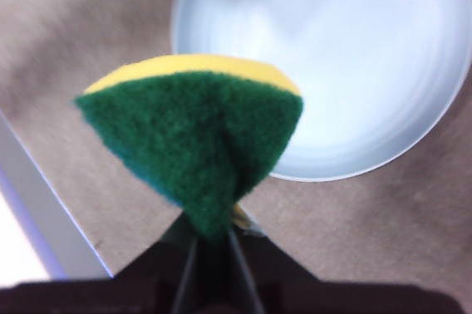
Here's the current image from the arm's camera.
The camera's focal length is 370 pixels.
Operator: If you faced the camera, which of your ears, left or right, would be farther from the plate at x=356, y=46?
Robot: right
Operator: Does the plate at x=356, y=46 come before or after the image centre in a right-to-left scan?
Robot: before
